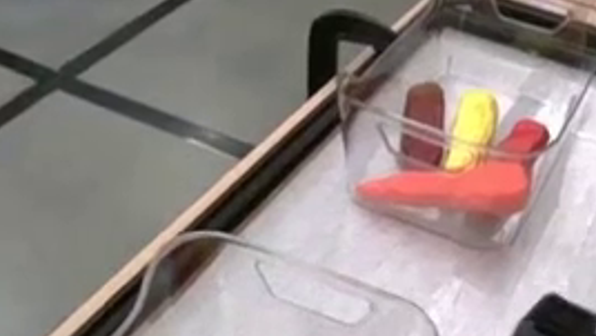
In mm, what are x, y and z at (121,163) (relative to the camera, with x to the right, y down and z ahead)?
(-470, -4, 2053)

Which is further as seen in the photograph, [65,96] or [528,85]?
[65,96]

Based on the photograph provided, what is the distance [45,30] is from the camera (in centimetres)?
261.3

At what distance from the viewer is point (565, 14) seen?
0.845m

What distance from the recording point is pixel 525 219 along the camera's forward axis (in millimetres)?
593

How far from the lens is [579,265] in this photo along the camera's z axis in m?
0.550

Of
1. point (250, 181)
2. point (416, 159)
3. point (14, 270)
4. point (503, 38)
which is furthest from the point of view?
point (14, 270)

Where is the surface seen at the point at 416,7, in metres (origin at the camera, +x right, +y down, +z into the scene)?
(0.135, -0.176, 0.821)

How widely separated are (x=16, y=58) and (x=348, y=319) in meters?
2.203

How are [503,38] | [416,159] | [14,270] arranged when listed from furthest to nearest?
[14,270], [503,38], [416,159]

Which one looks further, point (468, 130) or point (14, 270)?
point (14, 270)

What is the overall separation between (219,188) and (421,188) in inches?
6.51

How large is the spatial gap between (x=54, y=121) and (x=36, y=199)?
34.3 cm

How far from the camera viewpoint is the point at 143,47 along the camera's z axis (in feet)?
8.287

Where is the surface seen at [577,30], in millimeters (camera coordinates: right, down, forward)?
(320, -158, 816)

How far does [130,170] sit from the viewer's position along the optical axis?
2.027 metres

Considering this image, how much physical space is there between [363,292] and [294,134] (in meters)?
0.184

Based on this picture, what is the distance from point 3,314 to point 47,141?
62.8 cm

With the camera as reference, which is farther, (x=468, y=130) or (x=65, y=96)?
(x=65, y=96)

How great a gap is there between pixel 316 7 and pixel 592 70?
2047 millimetres

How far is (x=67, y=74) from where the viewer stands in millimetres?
2404

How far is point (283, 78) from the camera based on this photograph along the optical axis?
7.810 ft

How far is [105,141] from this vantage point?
2.135m
